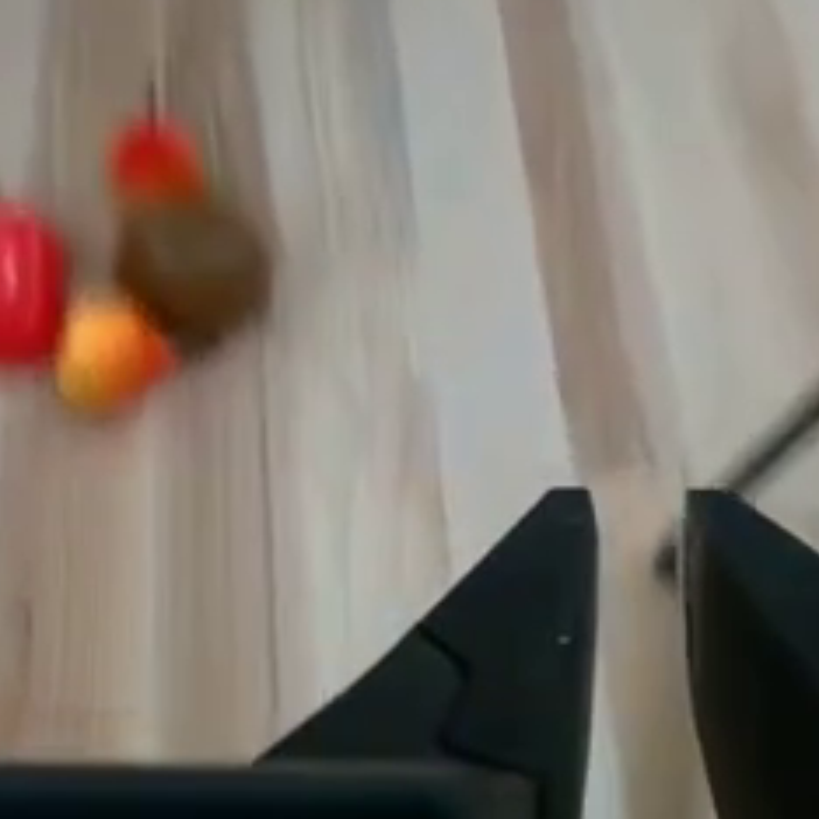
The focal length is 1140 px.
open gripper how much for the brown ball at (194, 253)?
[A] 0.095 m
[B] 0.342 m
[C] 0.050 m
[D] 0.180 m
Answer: C
